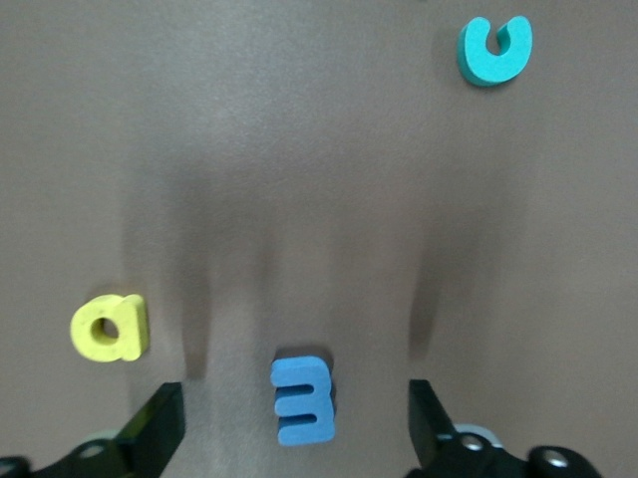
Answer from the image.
Q: Which one is farther, camera-wise: the spot at pixel <64, 157> or the spot at pixel <63, 451>?
A: the spot at pixel <63, 451>
Q: Next, the distance between the spot at pixel <124, 187> and the spot at pixel <247, 311>. (Unit: cm)
A: about 6.6 cm
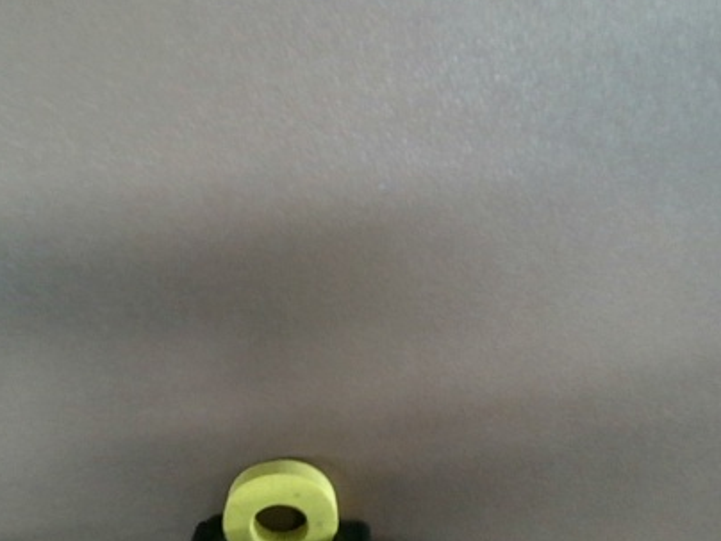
Q: Next, the distance between the spot at pixel <272, 106> and the spot at pixel <625, 345>. (Unit: cm)
A: about 8.8 cm
